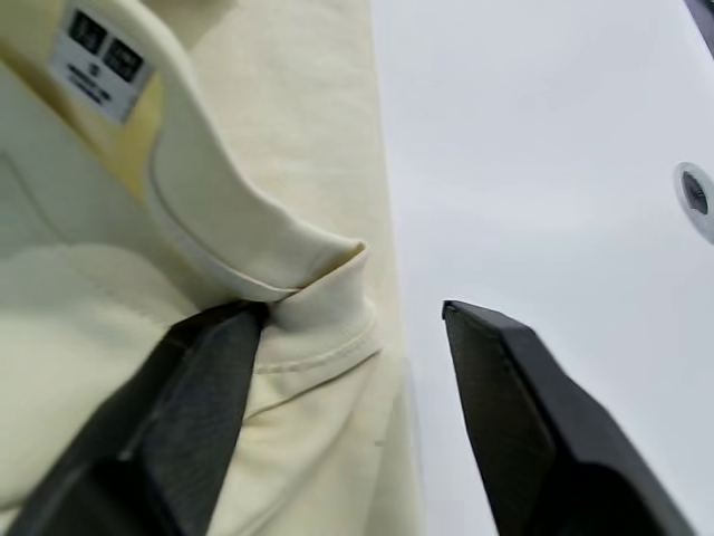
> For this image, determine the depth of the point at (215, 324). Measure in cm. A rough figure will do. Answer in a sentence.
Along the camera's viewing axis, the point at (215, 324) is 7 centimetres out.
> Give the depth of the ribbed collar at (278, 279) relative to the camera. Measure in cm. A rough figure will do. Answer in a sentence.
In camera coordinates, the ribbed collar at (278, 279) has a depth of 9 centimetres.
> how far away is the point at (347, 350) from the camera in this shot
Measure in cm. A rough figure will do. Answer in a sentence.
From the lens, the point at (347, 350) is about 10 centimetres away.
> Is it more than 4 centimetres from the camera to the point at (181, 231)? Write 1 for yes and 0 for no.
1
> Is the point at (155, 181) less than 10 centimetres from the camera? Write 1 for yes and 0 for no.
1
